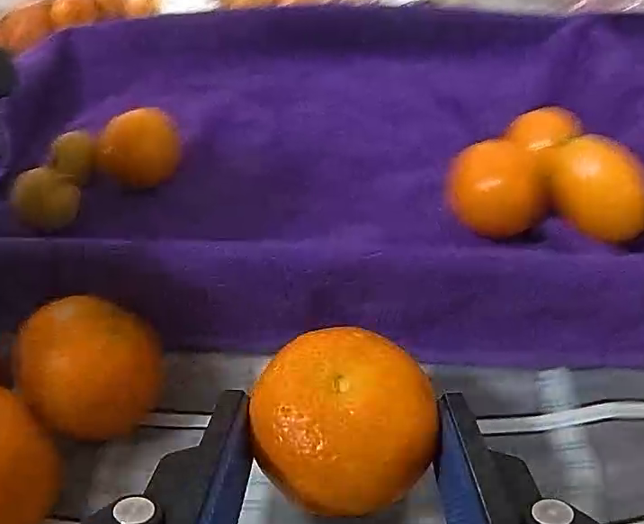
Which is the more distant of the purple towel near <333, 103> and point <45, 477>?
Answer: The purple towel near <333, 103>.
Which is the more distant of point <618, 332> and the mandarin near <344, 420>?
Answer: Point <618, 332>.
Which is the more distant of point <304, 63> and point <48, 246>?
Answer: Point <304, 63>.
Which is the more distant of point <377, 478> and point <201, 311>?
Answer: Point <201, 311>.
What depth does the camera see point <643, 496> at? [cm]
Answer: 12.1 cm.
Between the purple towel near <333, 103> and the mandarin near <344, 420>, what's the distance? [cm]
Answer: 20.2 cm.
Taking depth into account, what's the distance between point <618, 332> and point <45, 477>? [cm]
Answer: 16.2 cm.
